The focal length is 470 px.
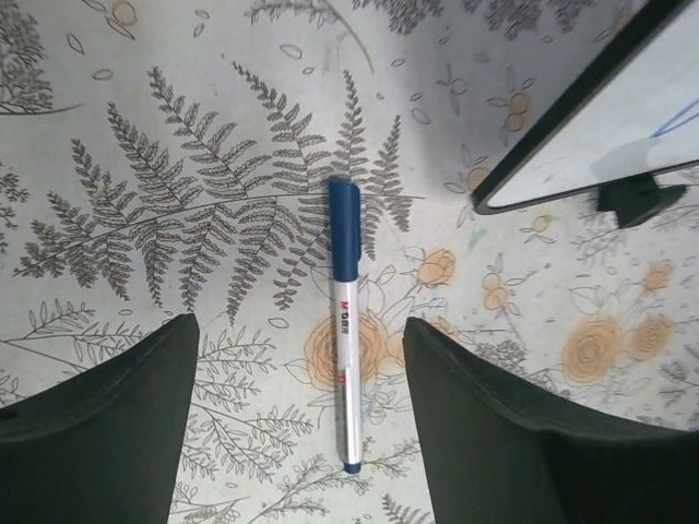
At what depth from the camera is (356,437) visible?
0.747ft

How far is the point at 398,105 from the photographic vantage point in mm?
193

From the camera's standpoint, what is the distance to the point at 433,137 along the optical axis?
0.20 metres

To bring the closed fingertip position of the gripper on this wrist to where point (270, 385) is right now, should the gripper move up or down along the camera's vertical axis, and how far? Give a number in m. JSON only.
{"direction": "down", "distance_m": 0.035}

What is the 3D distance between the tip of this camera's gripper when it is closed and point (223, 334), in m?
0.06

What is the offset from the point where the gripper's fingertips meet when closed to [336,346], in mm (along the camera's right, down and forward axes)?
(9, 18, 65)

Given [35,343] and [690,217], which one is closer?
[35,343]

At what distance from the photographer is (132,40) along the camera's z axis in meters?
0.15

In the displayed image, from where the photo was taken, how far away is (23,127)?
149 mm

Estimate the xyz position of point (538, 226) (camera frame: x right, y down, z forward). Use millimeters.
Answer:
(91, -17, 234)

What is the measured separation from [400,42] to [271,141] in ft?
0.21

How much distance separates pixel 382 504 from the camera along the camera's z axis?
0.25 meters

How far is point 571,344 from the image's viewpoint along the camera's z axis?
10.40 inches

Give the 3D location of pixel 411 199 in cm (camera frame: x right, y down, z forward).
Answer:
(2.6, -2.7, 20.7)

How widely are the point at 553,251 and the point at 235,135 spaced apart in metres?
0.16

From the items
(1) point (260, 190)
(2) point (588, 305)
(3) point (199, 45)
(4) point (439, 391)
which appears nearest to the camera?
(4) point (439, 391)

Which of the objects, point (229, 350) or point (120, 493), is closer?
point (120, 493)

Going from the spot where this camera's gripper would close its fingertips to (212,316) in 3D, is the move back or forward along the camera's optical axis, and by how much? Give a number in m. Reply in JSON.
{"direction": "forward", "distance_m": 0.042}

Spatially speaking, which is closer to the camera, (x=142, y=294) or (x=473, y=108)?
(x=142, y=294)

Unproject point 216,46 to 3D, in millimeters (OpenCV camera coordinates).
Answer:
(-47, -77, 164)

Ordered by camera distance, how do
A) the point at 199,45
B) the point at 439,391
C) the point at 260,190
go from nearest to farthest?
1. the point at 439,391
2. the point at 199,45
3. the point at 260,190

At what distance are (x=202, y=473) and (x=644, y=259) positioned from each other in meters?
0.25

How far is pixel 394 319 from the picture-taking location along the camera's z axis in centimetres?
22.1

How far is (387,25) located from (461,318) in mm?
135

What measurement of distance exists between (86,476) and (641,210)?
23.3cm

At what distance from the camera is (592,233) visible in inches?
9.72

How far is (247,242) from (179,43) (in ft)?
0.25
